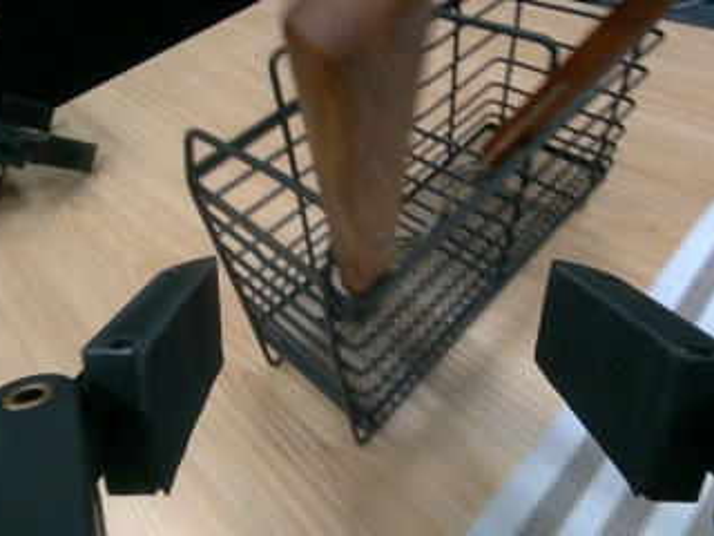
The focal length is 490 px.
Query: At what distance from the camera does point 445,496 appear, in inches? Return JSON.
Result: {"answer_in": 8.3}
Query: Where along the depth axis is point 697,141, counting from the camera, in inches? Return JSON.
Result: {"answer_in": 13.5}
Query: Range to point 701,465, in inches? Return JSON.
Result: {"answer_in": 3.0}
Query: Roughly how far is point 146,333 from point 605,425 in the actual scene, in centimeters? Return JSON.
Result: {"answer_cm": 7.8}
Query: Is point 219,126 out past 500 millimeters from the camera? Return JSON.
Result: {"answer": false}
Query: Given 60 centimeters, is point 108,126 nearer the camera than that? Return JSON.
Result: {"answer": true}
